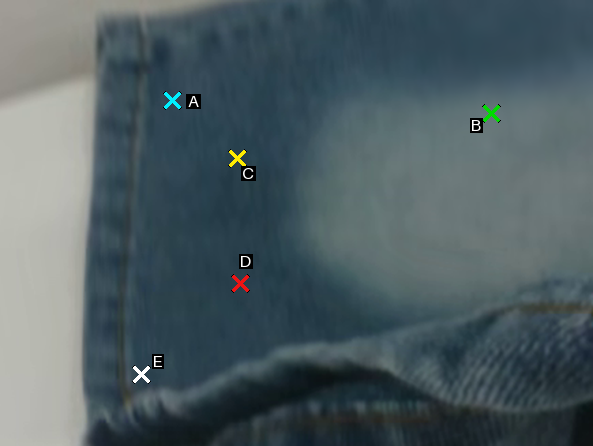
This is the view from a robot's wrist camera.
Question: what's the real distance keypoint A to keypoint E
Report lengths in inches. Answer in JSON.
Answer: {"value_in": 4.8}

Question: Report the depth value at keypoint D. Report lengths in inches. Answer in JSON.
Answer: {"value_in": 12.8}

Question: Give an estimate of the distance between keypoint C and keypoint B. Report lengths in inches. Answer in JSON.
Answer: {"value_in": 4.1}

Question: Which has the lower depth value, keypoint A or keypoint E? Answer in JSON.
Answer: {"value": "keypoint E"}

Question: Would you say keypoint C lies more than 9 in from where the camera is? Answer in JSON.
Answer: {"value": true}

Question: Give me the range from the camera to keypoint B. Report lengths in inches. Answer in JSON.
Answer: {"value_in": 13.1}

